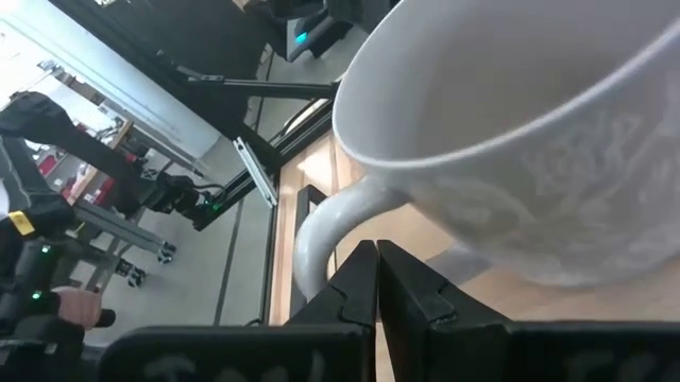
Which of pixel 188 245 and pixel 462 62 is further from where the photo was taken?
pixel 188 245

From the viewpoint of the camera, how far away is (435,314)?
2.42 inches

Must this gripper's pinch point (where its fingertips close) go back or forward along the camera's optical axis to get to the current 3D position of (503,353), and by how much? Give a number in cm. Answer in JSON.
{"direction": "back", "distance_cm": 7.2}

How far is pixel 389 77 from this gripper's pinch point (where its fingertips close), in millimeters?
71

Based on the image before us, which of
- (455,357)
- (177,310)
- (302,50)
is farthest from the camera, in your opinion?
(177,310)

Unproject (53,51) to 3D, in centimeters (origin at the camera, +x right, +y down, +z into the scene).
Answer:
(-278.5, -137.9, 330.1)

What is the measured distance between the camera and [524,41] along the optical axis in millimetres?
140

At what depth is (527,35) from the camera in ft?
0.454

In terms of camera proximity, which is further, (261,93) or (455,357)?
(261,93)

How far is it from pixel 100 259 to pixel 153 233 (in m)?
0.542

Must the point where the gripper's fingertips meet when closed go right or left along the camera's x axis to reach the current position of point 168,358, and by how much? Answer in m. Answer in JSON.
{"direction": "left", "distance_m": 0.029}

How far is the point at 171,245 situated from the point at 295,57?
314.3cm

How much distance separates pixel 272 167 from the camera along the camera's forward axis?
2.354 ft

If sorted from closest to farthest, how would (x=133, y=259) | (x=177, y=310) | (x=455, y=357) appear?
1. (x=455, y=357)
2. (x=177, y=310)
3. (x=133, y=259)

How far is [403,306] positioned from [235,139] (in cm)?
65.3

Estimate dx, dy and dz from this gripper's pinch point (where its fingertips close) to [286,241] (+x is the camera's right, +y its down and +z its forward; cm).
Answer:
(-9.9, 5.8, 44.7)

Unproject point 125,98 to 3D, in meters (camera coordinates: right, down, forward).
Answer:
(-2.309, -1.026, 3.660)

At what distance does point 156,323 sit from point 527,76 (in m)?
3.220

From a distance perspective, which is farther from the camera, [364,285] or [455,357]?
[364,285]

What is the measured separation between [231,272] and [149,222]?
261.4cm

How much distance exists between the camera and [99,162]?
67.8 cm

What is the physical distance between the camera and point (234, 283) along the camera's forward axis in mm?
2297

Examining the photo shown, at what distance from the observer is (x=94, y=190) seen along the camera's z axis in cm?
351.9

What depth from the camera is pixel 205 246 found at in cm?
297.1

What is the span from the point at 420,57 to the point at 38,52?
4610 mm

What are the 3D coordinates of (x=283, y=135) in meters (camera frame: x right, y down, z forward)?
(-0.131, -0.132, 0.776)

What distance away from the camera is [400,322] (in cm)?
7.8
